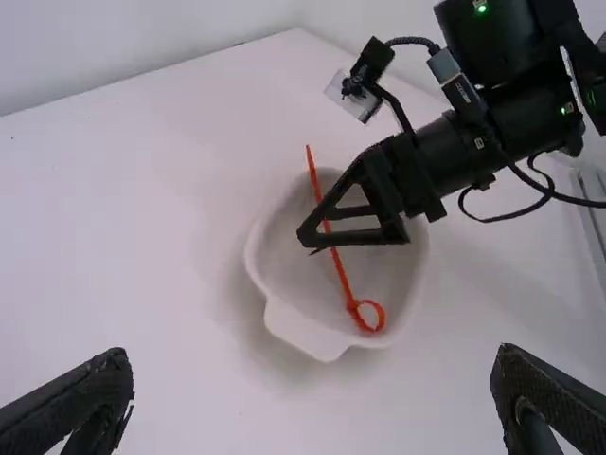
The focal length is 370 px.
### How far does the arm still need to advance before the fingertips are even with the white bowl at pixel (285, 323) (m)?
about 0.123 meters

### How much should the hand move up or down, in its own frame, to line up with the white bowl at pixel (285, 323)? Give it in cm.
down: 9.0 centimeters

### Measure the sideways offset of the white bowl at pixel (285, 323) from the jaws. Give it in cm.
left: 1.8 centimeters

